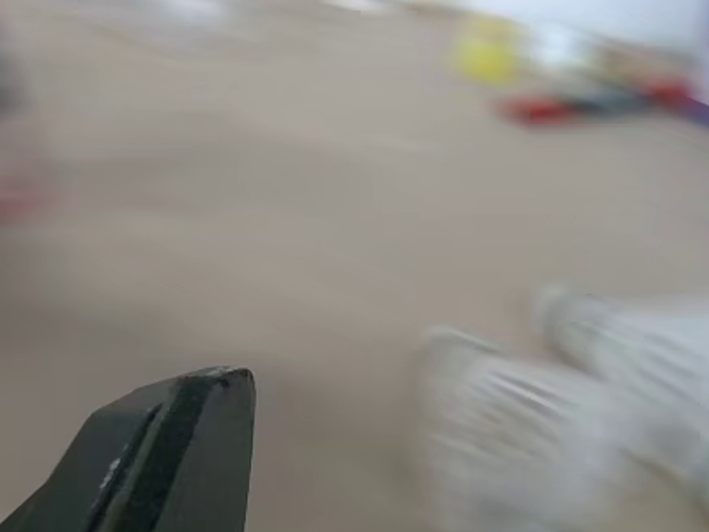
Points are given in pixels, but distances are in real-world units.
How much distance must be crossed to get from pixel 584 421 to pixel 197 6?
18.31 inches

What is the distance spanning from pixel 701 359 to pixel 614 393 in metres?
0.035

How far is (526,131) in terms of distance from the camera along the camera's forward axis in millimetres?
441

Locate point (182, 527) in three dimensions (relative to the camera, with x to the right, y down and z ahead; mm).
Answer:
(-17, 26, 68)

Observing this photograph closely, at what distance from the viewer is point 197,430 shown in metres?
0.075

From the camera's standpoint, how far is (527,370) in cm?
22.5

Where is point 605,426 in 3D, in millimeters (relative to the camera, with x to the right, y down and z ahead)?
(73, 47, 193)

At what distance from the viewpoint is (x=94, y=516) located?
0.061m

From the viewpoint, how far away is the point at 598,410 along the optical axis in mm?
195

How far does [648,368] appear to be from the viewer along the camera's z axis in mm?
223

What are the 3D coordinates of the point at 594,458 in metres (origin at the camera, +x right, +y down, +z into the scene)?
(0.069, 0.056, 0.192)

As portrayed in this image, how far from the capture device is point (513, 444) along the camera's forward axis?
21.4cm

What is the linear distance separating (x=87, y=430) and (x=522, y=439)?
0.165 m

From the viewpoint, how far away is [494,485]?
0.213 meters

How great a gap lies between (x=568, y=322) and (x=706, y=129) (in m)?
0.254

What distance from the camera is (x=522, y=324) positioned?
280mm
